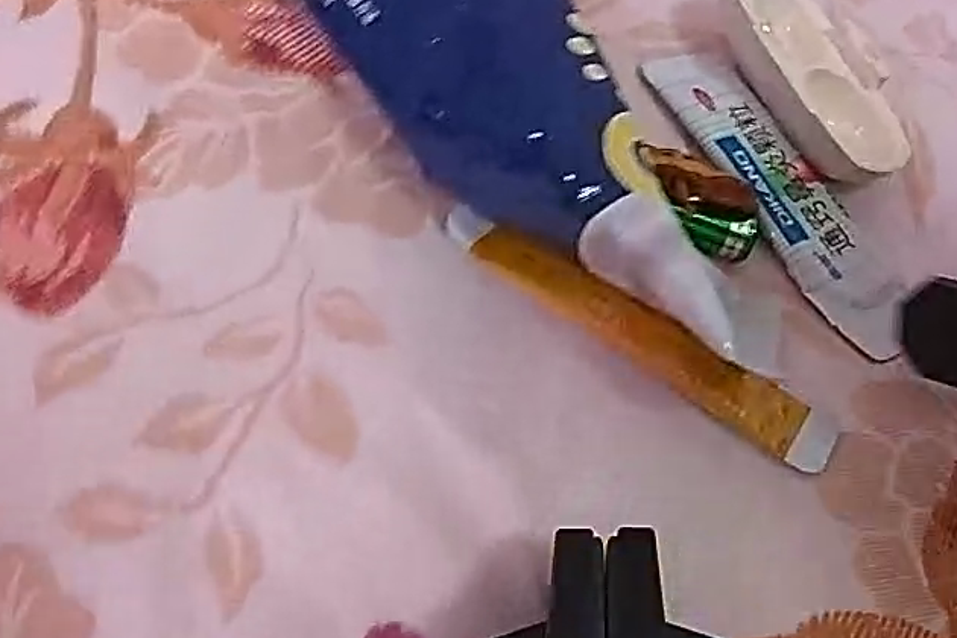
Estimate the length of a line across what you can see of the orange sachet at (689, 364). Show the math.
Actual size ≈ 7.2 cm
Endpoints: (451, 211), (829, 455)
Size in pixels = √((829 - 451)² + (455 - 211)²) = 450 px
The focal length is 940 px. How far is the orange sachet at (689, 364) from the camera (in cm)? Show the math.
Depth = focal length · actual size / size in pixels = 940 · 7.2 / 450 = 15.0 cm
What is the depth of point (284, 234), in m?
0.139
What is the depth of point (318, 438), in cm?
11.9
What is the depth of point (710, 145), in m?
0.180
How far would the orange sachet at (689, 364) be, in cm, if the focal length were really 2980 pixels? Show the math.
Depth = focal length · actual size / size in pixels = 2980 · 7.2 / 450 = 47.7 cm
